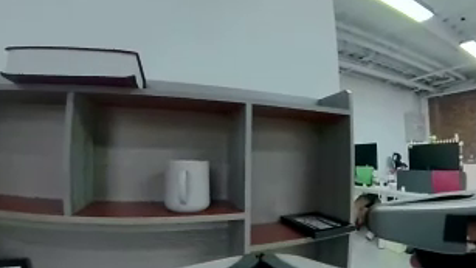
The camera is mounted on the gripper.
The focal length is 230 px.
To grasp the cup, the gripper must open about 0.080 m.
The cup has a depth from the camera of 0.388 m.
